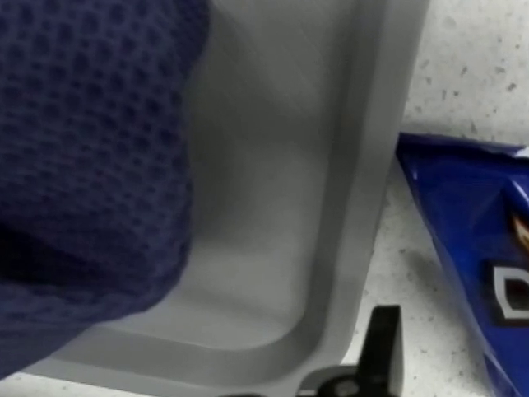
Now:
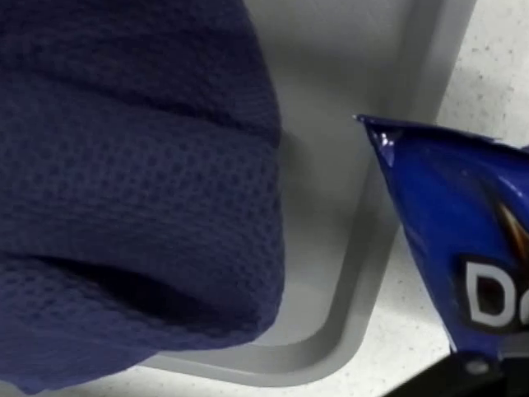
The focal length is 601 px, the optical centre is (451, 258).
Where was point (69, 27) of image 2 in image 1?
out of view
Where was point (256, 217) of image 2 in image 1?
[127, 86]
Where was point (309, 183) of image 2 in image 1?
[260, 94]
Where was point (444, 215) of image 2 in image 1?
moved
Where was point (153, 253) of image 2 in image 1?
out of view
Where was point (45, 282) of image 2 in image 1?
out of view
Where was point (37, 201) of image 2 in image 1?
out of view
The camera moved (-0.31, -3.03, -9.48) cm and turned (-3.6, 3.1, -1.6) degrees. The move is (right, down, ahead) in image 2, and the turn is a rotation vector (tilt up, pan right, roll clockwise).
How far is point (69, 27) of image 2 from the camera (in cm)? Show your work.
Match in image 1: out of view, so can't triangulate
Estimated depth ≈ 21.5 cm
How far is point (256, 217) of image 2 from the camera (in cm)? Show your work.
Match in image 1: (127, 86)
Lens distortion: small
With the camera's turn undone = (127, 86) rotated by (3.6, -3.1, 1.6) degrees = (82, 28)
Shift in y = 28 - 217 = -189 px
Pixels from centre = 28 - 258 = -230 px
Depth = (focal length * move down - pixels from centre * move ahead) / shift = (601 * (-3.03) - (-230) * (-9.48)) / (-189) = (-1821.03 - 2180.4) / (-189) = -4001.43 / (-189) = 21.2 cm
